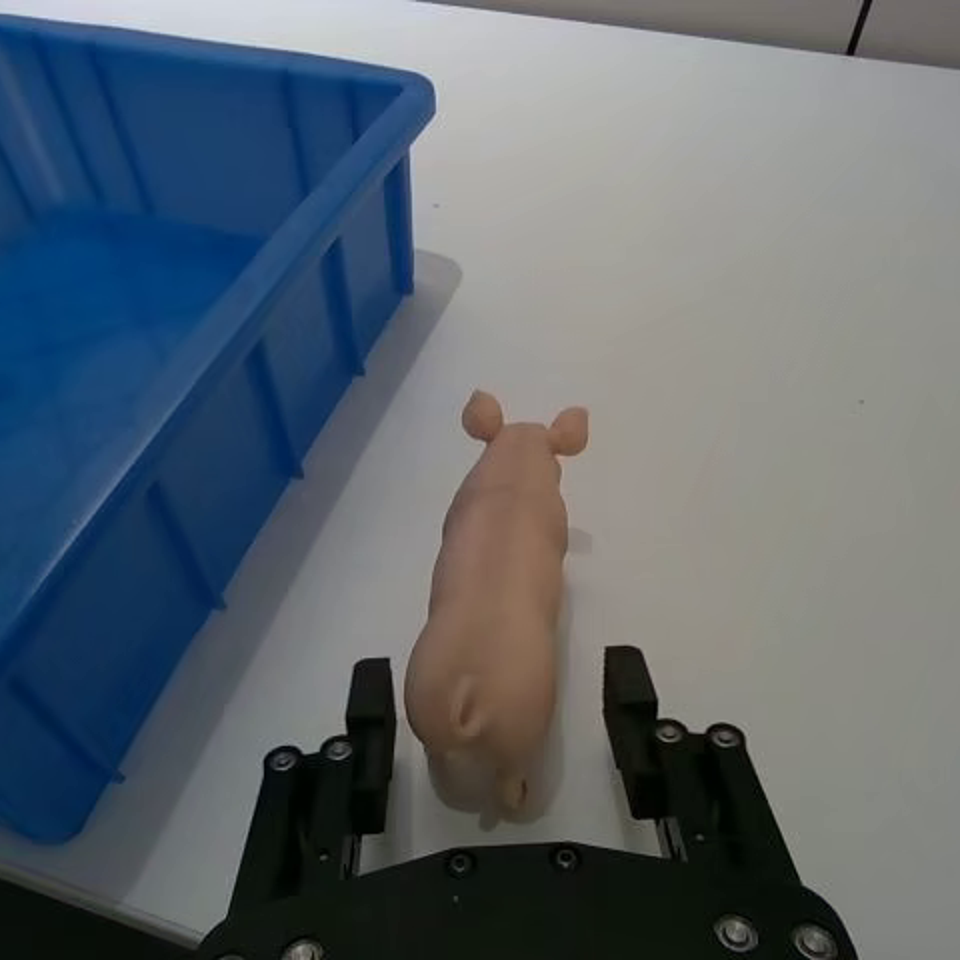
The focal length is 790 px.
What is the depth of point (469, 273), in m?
0.306
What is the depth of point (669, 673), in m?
0.199
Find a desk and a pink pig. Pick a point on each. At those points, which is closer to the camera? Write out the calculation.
Desk: pixel (839, 401), depth ≈ 26.1 cm
Pink pig: pixel (501, 603), depth ≈ 15.3 cm
Comparison: 15.3 < 26.1
Closer to the camera: pink pig
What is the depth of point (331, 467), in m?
0.241
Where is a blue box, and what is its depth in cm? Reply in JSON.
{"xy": [321, 303], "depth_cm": 22.2}
